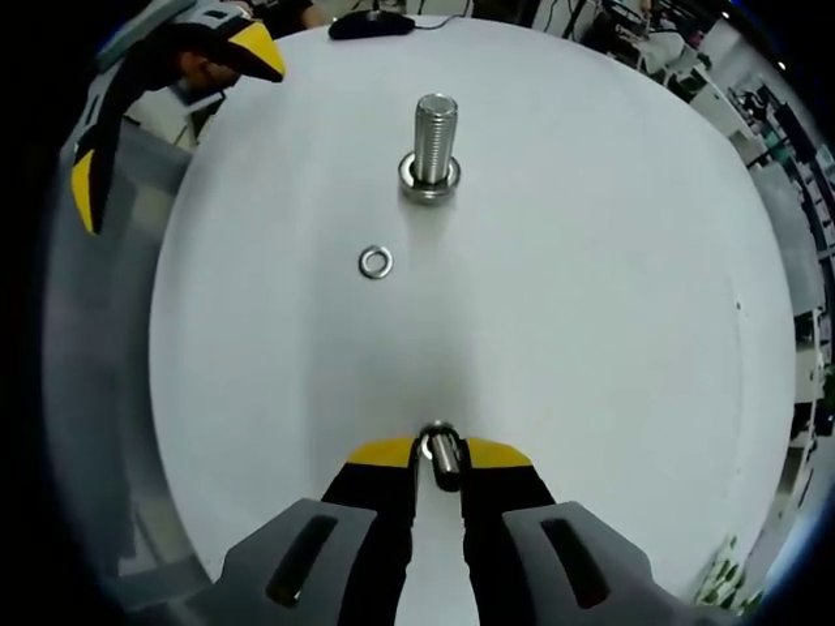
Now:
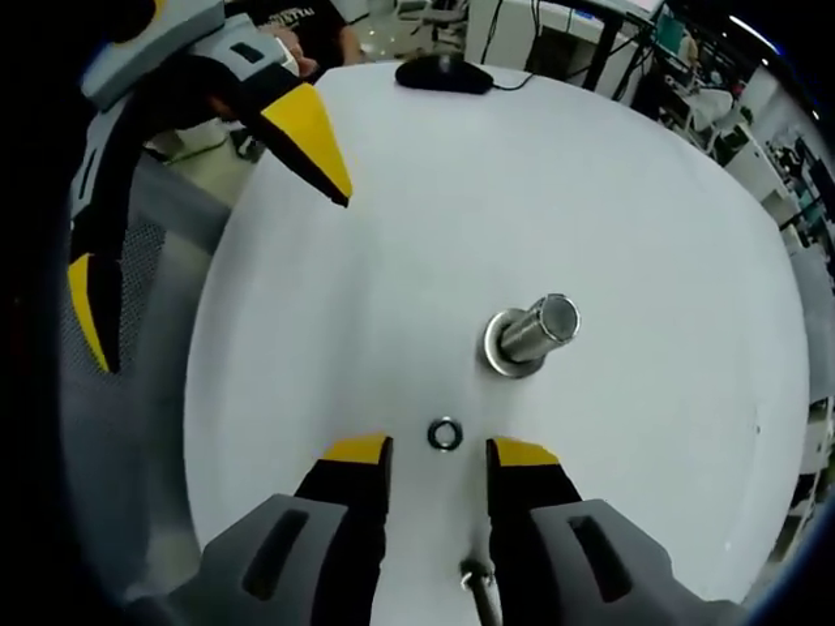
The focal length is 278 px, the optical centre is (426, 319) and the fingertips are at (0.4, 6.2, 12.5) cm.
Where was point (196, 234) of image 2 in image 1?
[161, 182]
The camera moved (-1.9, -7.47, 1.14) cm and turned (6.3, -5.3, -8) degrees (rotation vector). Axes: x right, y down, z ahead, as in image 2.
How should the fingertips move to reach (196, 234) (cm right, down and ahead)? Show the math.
In image 1: (161, 182)
Lens distortion: too large to triangulate
Estimated depth ≈ 17.3 cm
Right of the camera ≈ -20.3 cm
Down from the camera ≈ -7.5 cm
Offset = (right, down, depth) - fingertips = (-20.3, -7.5, 17.3) - (0.4, 6.2, 12.5) = (-20.7, -13.7, 4.8) cm
Between the fingers? no
